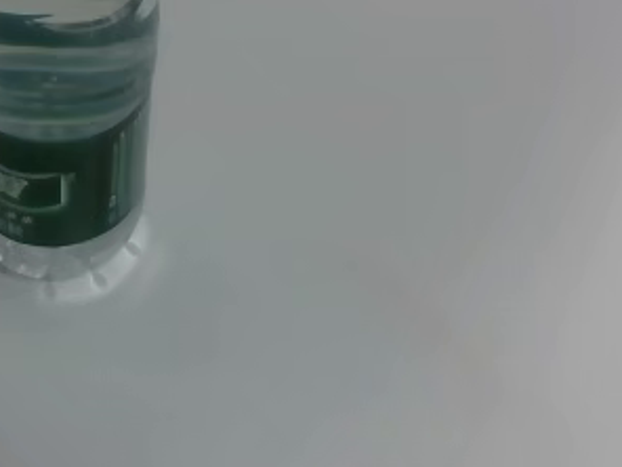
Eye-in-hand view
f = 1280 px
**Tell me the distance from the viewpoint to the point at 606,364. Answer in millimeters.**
437 mm

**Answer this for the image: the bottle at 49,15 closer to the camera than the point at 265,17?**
yes

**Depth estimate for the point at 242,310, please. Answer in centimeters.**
42.4 cm

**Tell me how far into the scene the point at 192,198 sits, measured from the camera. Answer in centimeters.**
44.5 cm

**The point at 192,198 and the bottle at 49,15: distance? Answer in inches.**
5.4 in

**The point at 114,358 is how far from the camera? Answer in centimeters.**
40.6 cm

